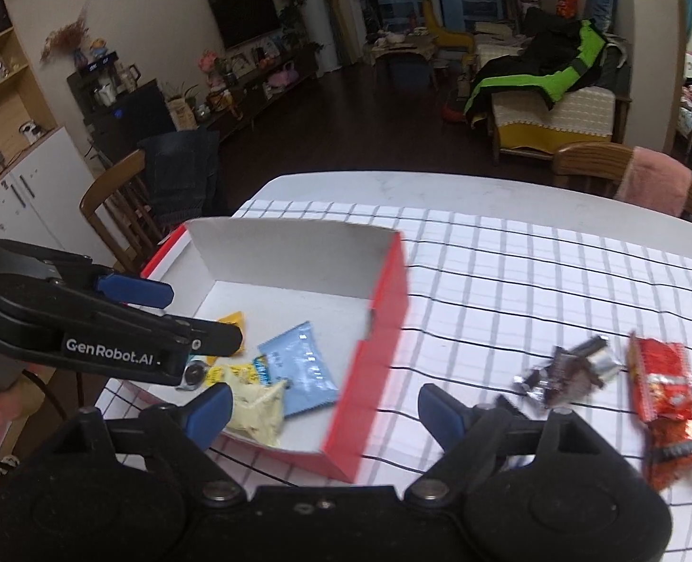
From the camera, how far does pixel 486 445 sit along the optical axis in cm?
7.0

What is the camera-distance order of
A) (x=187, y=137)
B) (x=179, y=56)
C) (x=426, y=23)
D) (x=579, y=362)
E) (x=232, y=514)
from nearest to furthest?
(x=232, y=514)
(x=579, y=362)
(x=187, y=137)
(x=179, y=56)
(x=426, y=23)

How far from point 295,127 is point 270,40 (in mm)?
1654

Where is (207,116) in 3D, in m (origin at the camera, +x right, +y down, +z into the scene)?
(-1.102, -1.360, 2.505)

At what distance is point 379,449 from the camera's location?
0.947 feet

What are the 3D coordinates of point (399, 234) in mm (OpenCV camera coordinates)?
(49, -42, 315)

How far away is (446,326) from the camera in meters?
0.37

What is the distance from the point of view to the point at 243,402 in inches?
11.35

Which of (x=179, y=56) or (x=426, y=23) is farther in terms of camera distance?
(x=426, y=23)

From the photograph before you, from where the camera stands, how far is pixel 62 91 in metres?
1.44

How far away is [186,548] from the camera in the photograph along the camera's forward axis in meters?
0.04

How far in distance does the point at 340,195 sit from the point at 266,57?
3631 mm

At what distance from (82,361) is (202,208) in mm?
1208

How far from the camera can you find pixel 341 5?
139.91 inches

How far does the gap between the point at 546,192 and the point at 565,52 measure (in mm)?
1510

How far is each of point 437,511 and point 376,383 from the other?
252mm

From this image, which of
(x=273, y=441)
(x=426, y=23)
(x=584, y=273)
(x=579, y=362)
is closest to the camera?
(x=579, y=362)

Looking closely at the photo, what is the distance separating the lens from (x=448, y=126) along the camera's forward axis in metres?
2.29

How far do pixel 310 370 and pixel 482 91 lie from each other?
1740mm

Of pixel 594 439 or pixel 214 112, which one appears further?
pixel 214 112

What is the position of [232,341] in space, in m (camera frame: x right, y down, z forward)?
(-0.060, 0.032, 0.178)

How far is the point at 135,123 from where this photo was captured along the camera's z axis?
1.75 m

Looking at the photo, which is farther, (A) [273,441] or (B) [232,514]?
(A) [273,441]
